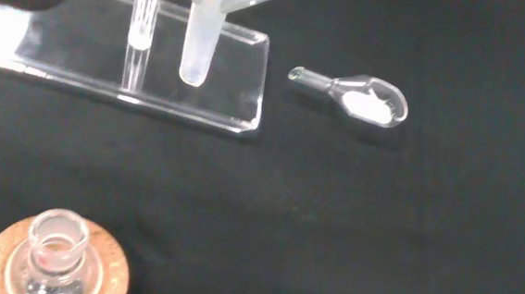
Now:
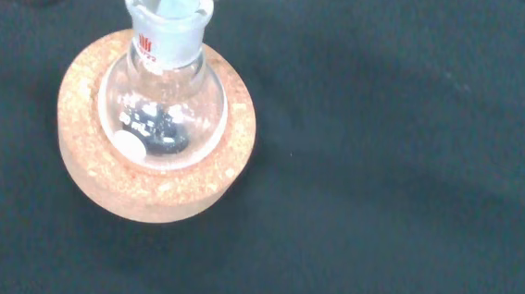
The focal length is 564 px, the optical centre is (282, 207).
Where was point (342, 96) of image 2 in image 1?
[208, 236]
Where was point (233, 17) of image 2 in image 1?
[118, 188]
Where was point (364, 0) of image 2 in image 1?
[226, 158]
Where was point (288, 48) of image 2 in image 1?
[164, 204]
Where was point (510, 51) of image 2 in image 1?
[347, 183]
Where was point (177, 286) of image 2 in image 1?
out of view
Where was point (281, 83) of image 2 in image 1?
[158, 233]
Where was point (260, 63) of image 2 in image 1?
[141, 219]
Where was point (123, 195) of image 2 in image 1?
out of view
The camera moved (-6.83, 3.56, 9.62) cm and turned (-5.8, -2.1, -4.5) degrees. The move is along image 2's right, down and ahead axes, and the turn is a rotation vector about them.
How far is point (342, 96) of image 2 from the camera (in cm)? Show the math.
Same point in image 1: (208, 236)
Lens distortion: small
Without the rotation = (208, 236) rotated by (5.8, 2.1, 4.5) degrees = (229, 174)
Shift in x = 229 - 342 = -113 px
Pixels from centre = 229 - 282 = -53 px
Depth = (focal length · move right - pixels from centre · move ahead) / shift = (564 · (-6.83) - (-53) · 9.62) / (-113) = (-3852.12 - (-509.86)) / (-113) = -3342.26 / (-113) = 29.6 cm
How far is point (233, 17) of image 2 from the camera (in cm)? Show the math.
Same point in image 1: (118, 188)
Lens distortion: small
Without the rotation = (118, 188) rotated by (5.8, 2.1, 4.5) degrees = (143, 119)
Shift in y = 119 - 17 = 102 px
Pixels from centre = 119 - 207 = -88 px
Depth = (focal length · move down - pixels from centre · move ahead) / shift = (564 · 3.56 - (-88) · 9.62) / 102 = (2007.84 - (-846.56)) / 102 = 2854.4 / 102 = 28.0 cm
